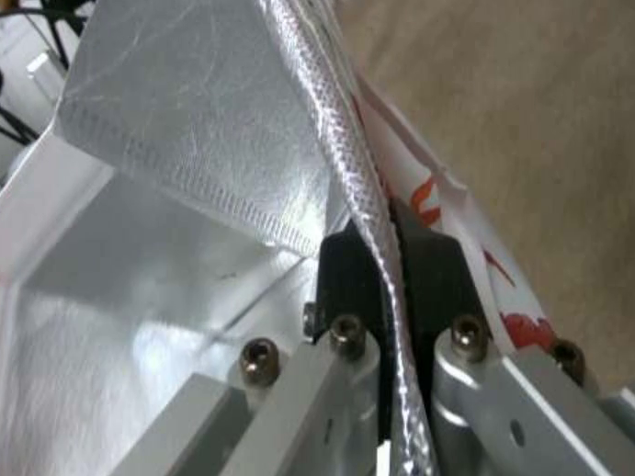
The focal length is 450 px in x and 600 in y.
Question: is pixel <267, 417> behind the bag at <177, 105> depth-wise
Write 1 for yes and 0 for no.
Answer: 0

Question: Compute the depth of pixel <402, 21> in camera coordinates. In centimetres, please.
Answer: Approximately 118.8 centimetres.

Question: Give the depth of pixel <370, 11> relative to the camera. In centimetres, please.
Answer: Approximately 132.5 centimetres.

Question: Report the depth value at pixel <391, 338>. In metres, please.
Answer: Approximately 0.099 metres.

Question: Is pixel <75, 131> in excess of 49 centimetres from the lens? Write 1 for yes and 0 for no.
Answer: 0

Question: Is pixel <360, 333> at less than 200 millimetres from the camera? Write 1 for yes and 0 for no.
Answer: 1

